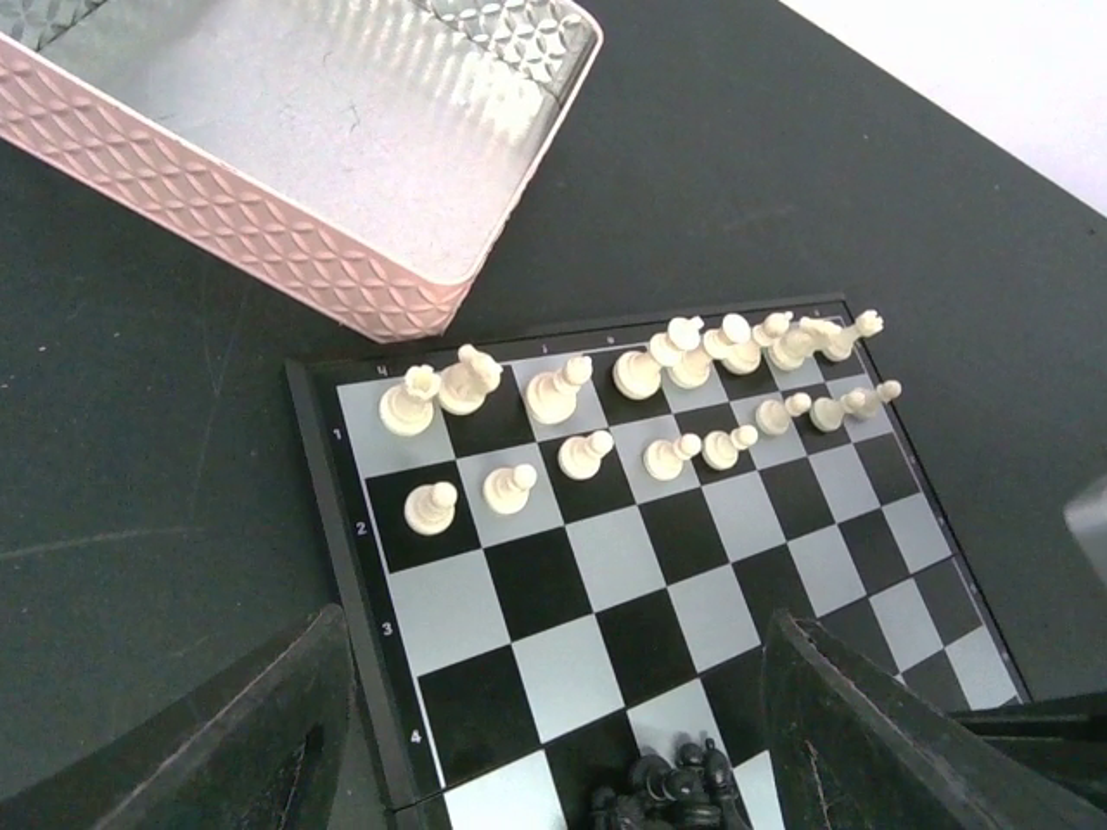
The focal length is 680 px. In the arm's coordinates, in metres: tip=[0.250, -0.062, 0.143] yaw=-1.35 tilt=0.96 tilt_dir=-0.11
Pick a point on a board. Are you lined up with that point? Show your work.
Board: pixel (550, 640)
Going straight down, the gripper lands at: (384, 696)
Error right in the picture ≈ 0.051 m
Error up in the picture ≈ 0.018 m
Picture right, in the arm's axes = (cos(yaw), sin(yaw)) = (cos(-1.35), sin(-1.35)) = (0.219, -0.976)
Picture up, in the arm's axes = (-sin(yaw), cos(yaw)) = (0.976, 0.219)
Move = error right × picture right + error up × picture up = 0.051 × (0.219, -0.976) + 0.018 × (0.976, 0.219) = (0.029, -0.046) m
New position = tip + move = (0.250, -0.062) + (0.029, -0.046) = (0.279, -0.108) m
Distance to move = √(0.029² + (-0.046)²) = 0.054 m
Lined up (within 0.02 m)? 0.054 ≥ 0.02, so no
